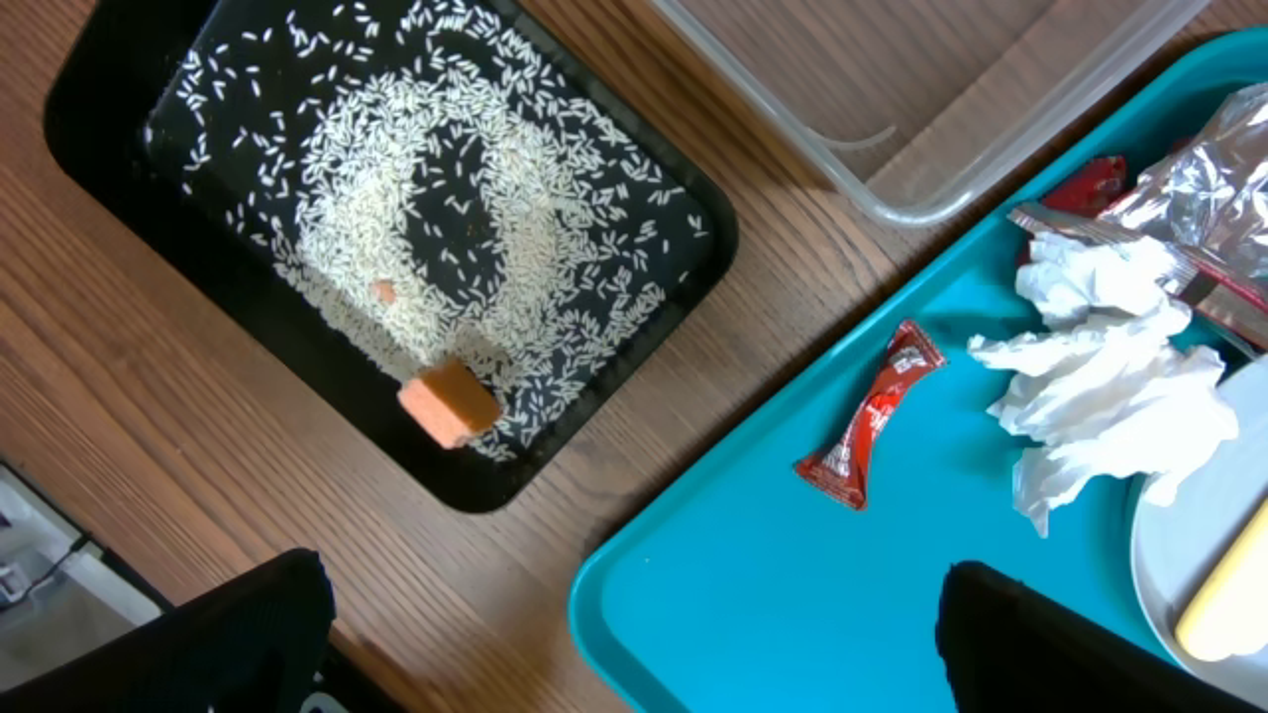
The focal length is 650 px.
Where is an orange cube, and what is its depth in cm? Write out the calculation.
Location: (450, 403)
Endpoints: (421, 374), (480, 433)
Apparent size = √((480 − 421)² + (433 − 374)²) = 83 px
Physical size ≈ 3.7 cm
Depth = focal length × physical size / apparent size = 650 × 3.7 / 83 = 29.0 cm
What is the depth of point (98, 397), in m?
0.35
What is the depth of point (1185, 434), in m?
0.24
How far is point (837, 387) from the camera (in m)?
0.30
